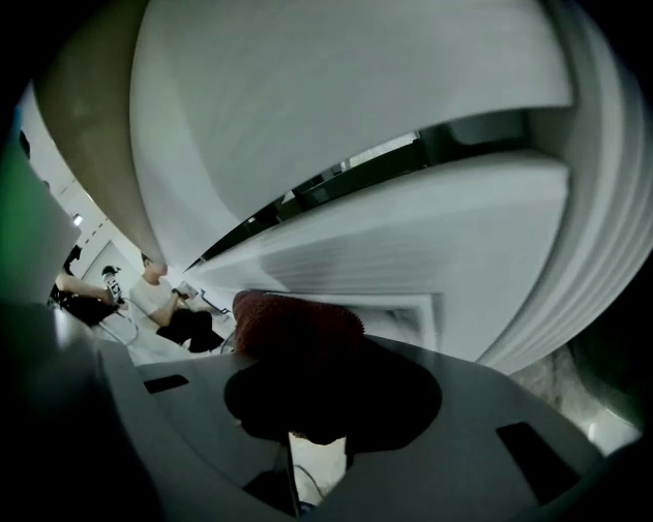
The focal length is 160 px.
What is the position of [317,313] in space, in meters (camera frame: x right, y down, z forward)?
(-0.006, 0.032, 0.093)

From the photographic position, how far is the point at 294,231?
7.0 cm

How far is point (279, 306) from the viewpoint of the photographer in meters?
0.094

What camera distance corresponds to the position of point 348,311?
0.309 feet

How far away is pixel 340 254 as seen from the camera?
0.214 ft

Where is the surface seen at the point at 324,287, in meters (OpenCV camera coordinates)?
(-0.001, 0.016, 0.090)

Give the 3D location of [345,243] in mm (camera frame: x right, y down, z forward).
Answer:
(7, -7, 59)

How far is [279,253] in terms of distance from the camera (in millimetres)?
81

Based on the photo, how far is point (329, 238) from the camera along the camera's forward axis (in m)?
0.060

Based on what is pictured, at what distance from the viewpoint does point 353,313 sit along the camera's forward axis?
0.095 meters

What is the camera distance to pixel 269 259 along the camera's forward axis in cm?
9.0

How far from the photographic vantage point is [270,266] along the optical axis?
0.095 metres
